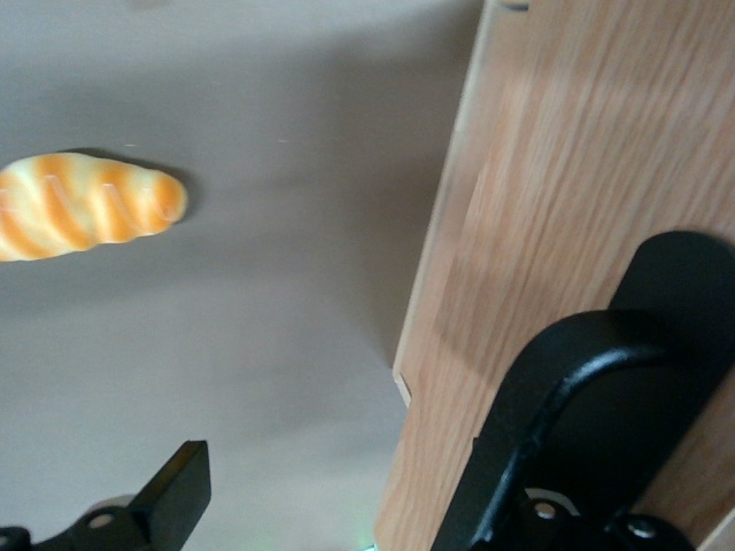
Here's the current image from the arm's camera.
Comparing the spot at (82, 145) with the handle @ (563, 392), the nearer to the camera is the handle @ (563, 392).
From the viewpoint of this photo, the spot at (703, 264) is 9.3 centimeters away.
The spot at (234, 88) is at a depth of 28.8 centimeters.
The estimated distance from the spot at (255, 338) to the spot at (440, 79) is 25.5 centimeters.
The spot at (255, 338) lies at roughly 38.7 centimeters from the camera.
The range from the camera to the spot at (440, 79) is 31.9 centimeters.
The photo places the spot at (484, 51) at a depth of 30.5 centimeters.
The spot at (309, 122) lies at roughly 31.0 centimeters from the camera.
